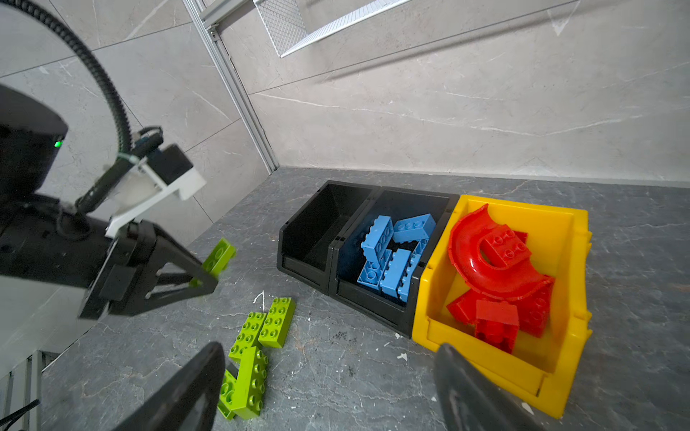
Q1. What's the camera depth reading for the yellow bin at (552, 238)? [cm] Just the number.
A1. 27.2

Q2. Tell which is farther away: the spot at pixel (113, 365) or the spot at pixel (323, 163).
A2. spot at pixel (323, 163)

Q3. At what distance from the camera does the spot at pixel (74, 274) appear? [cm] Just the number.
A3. 20.0

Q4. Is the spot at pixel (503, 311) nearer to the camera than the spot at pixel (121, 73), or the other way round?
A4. spot at pixel (503, 311)

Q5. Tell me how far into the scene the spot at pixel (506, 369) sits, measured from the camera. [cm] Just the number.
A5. 20.8

